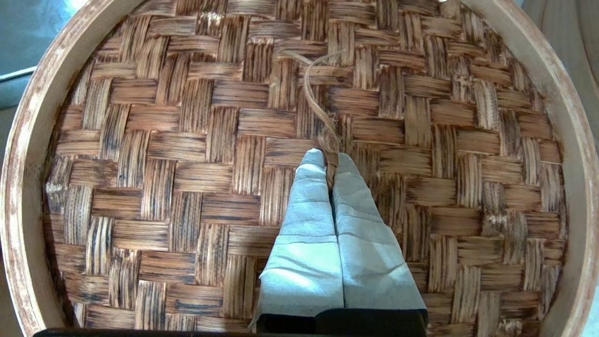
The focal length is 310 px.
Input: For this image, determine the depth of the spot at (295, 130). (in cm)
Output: 14.4
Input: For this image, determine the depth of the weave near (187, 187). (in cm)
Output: 14.0
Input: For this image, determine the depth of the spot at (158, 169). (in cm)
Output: 14.0
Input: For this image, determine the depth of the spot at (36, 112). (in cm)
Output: 13.7
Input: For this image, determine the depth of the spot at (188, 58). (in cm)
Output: 14.9
